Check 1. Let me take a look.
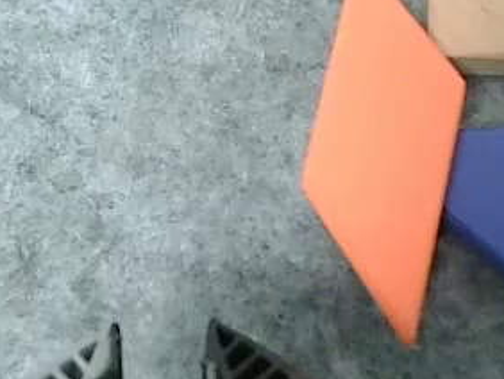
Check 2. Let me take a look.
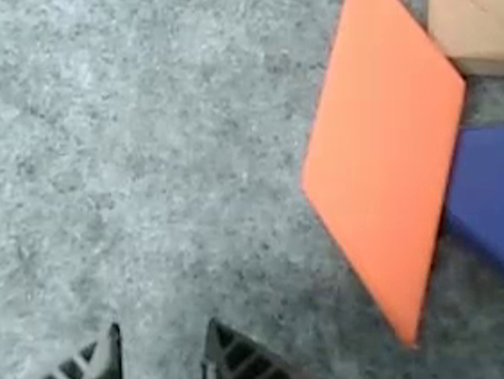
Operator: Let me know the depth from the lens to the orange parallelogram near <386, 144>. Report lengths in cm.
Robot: 15.2 cm
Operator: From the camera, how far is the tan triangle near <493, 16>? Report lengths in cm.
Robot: 15.4 cm
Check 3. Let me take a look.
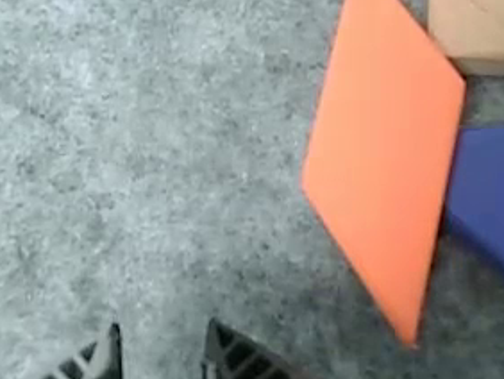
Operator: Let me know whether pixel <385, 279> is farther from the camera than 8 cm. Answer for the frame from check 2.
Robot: Yes
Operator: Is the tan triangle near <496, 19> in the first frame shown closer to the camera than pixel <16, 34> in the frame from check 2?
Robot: Yes
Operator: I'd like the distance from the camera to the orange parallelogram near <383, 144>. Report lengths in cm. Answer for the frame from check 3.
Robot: 15.1 cm
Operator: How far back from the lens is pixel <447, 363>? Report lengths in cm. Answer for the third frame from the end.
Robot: 14.6 cm
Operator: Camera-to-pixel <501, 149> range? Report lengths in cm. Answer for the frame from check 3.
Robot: 14.9 cm
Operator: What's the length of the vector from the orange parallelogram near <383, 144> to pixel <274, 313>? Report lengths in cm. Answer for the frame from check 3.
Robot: 3.8 cm
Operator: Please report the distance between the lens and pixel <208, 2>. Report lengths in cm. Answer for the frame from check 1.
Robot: 17.0 cm
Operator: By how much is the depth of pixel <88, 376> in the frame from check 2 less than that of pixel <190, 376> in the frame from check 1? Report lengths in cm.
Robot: 4.2 cm
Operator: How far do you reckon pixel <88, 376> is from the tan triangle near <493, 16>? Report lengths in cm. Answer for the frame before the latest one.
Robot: 9.8 cm
